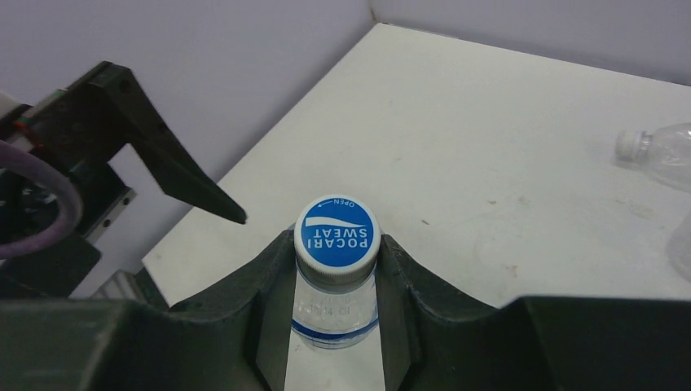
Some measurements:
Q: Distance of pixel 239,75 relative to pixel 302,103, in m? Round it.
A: 0.14m
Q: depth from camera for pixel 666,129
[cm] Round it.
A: Its depth is about 44cm.
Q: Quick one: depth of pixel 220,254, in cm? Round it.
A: Looks like 59cm.
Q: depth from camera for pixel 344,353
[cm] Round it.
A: Looks like 43cm.
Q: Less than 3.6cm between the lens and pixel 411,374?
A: No.
